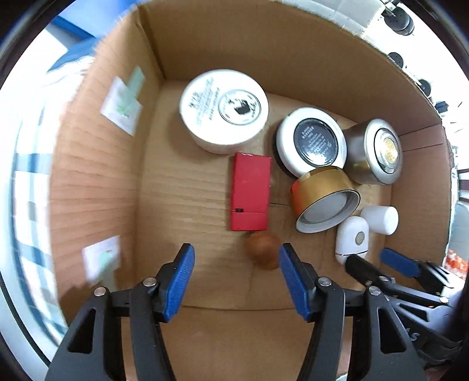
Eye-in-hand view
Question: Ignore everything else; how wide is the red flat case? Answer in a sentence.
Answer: A grasp on the red flat case requires a jaw opening of about 3.5 cm.

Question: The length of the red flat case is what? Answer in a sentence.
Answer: At full length, the red flat case measures close to 6.7 cm.

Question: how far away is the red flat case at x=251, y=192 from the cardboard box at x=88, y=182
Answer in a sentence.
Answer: The real-world distance between the cardboard box and the red flat case is approximately 12.6 cm.

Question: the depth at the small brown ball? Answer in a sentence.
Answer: Relative to the camera, the small brown ball sits at a depth of 14.6 cm.

